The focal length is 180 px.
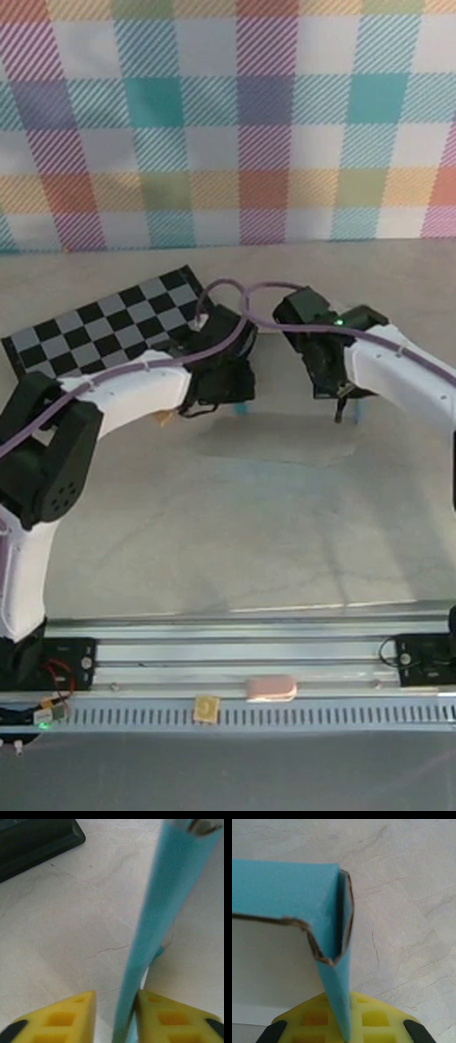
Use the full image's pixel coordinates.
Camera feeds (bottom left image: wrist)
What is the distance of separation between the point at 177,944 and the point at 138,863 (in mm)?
65

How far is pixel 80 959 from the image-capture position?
119 millimetres

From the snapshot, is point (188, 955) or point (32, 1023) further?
point (188, 955)

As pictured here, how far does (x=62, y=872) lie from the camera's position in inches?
4.72

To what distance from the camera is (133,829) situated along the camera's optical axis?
0.133 metres

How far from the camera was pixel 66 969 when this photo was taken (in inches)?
4.58

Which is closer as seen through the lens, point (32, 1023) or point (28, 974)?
point (32, 1023)

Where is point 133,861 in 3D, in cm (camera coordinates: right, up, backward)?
(1.5, 5.0, -13.1)

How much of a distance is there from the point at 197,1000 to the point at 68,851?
0.136m

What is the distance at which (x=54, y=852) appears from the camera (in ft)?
0.378

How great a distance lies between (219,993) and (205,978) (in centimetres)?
1.6

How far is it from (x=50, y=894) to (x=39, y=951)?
0.121ft

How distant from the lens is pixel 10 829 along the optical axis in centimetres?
7.8

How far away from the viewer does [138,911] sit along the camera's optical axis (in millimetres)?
130

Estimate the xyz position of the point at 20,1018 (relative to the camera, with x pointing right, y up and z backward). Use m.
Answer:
(-0.032, -0.031, -0.065)

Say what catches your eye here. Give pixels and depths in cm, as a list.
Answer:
- chessboard [13,847]: 9.4 cm

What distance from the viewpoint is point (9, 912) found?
11.1cm

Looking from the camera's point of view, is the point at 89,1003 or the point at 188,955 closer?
the point at 89,1003
